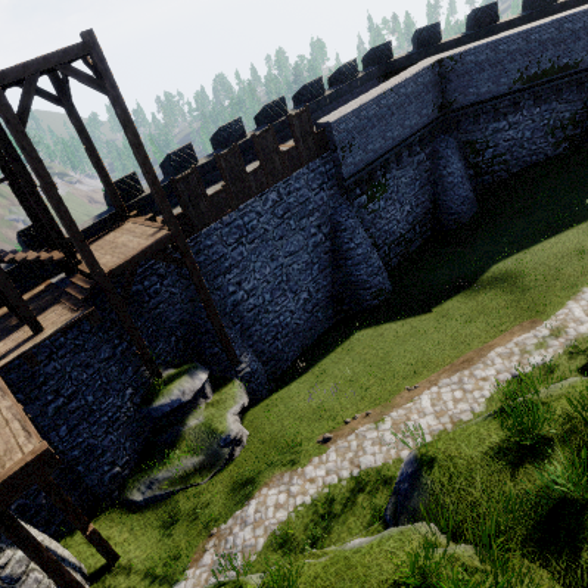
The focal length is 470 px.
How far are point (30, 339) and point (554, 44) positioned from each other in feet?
87.3

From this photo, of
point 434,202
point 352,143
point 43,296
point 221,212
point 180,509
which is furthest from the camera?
point 434,202

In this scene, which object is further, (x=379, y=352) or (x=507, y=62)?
(x=507, y=62)

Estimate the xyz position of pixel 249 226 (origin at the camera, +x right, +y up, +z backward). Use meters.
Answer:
(-1.86, 2.72, -19.31)

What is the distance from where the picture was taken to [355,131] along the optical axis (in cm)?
2176

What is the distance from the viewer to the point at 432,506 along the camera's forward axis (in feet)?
23.0

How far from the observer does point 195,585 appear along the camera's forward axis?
11935 millimetres

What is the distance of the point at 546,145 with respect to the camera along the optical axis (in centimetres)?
2741

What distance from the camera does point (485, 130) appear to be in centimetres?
2694

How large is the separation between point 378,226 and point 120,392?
15605 millimetres

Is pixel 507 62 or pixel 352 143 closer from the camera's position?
pixel 352 143

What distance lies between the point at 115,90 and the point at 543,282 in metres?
16.7

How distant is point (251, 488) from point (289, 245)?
426 inches

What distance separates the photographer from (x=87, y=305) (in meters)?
14.3

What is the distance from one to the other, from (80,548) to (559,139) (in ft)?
96.9

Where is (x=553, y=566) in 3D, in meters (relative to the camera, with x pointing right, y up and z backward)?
(3.28, -3.48, -6.09)

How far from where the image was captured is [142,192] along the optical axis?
64.8 feet

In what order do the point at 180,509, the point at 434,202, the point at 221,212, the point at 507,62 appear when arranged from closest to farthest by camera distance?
1. the point at 180,509
2. the point at 221,212
3. the point at 507,62
4. the point at 434,202

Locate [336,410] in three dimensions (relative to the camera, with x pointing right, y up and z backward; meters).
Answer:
(1.47, -4.17, -16.72)

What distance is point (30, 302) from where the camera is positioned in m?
16.0

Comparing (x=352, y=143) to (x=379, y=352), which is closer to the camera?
(x=379, y=352)

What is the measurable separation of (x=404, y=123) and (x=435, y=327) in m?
10.6

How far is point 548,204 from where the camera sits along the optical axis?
24.3 m
